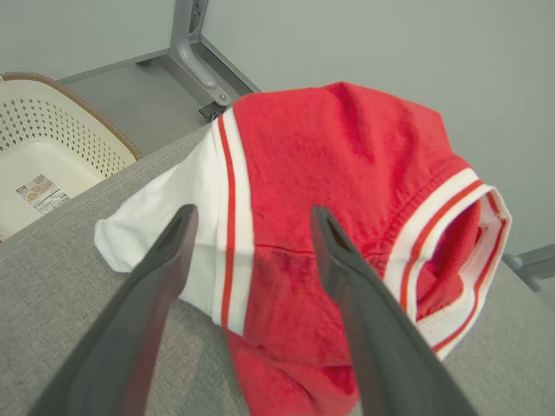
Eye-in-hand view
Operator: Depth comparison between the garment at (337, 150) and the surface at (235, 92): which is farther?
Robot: the surface at (235, 92)
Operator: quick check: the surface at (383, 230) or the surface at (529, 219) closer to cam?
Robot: the surface at (383, 230)
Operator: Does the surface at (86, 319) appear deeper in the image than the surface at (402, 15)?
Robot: no
